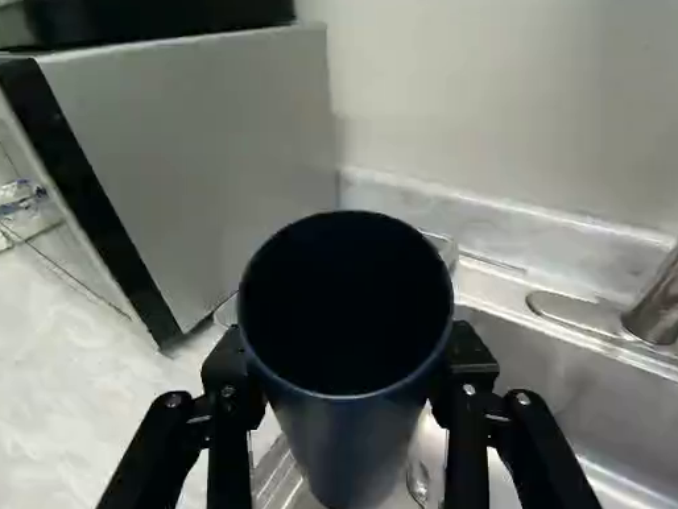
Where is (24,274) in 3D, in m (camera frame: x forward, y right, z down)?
(0.534, -0.534, 0.035)

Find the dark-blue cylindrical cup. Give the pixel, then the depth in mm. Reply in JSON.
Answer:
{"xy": [355, 445], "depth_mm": 115}

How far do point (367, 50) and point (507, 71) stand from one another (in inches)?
8.08

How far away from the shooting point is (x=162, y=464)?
10.2cm

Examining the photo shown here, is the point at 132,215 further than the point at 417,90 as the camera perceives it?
No

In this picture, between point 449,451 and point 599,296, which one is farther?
point 599,296

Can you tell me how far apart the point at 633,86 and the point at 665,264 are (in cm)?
20.4

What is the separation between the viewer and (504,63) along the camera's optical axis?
1.301ft

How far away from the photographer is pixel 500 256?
1.657 ft

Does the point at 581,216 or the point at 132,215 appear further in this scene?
the point at 581,216

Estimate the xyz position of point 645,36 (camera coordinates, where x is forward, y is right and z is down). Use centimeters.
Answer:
(31.5, 32.8, -23.4)

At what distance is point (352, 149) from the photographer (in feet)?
1.925

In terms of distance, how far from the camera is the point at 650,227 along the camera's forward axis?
404 mm

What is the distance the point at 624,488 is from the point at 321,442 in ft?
1.789

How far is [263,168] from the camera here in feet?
1.354

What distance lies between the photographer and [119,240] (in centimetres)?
28.9

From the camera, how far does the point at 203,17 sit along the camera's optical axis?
1.030ft

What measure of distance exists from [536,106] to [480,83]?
7.8 cm
